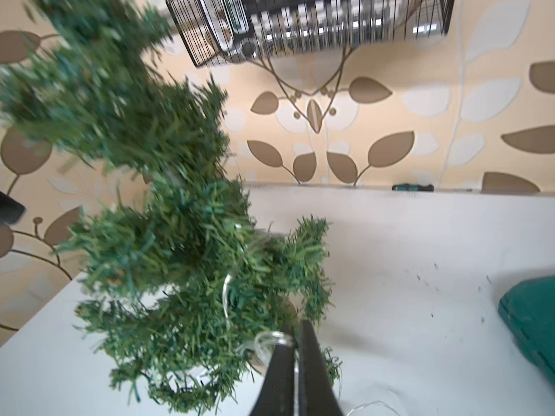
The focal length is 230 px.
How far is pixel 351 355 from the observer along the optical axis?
32.8cm

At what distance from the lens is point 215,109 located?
0.615 feet

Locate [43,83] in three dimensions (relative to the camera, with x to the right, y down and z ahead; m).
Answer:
(-0.116, -0.058, 0.122)

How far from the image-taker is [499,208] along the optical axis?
1.392 feet

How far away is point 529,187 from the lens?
0.466 metres

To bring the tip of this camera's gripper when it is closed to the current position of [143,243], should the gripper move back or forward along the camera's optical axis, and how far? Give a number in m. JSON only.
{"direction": "forward", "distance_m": 0.047}

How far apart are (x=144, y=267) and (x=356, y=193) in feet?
1.694

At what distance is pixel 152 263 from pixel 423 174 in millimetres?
584

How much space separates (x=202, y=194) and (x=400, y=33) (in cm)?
28.2

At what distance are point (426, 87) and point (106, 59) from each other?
0.508 meters

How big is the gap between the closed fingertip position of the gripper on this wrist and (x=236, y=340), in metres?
0.108

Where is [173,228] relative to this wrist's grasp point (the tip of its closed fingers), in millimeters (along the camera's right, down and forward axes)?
(-77, -36, 69)

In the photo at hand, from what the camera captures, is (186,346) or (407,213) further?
(407,213)

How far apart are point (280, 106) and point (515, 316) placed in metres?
0.526

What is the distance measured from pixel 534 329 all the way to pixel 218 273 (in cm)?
34.9

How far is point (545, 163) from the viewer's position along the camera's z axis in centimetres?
43.4

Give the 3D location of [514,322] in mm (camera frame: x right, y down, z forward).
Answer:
(285, 129, 264)

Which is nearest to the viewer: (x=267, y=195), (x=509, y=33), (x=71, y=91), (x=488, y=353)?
(x=71, y=91)

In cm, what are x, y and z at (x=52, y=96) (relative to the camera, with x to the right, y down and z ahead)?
(-11.3, -5.2, 12.3)

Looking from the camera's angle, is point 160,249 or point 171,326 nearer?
point 160,249

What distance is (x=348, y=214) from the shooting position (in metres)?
0.526

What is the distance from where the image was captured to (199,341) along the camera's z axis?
183 millimetres

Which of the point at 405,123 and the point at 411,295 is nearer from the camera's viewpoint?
the point at 411,295

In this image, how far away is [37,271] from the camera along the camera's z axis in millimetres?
635

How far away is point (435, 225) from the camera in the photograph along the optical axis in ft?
1.441

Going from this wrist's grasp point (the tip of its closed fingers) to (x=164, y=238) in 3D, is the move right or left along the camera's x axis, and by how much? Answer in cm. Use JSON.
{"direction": "left", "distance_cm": 7.9}

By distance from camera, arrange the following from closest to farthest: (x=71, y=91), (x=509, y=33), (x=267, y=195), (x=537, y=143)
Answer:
1. (x=71, y=91)
2. (x=509, y=33)
3. (x=537, y=143)
4. (x=267, y=195)
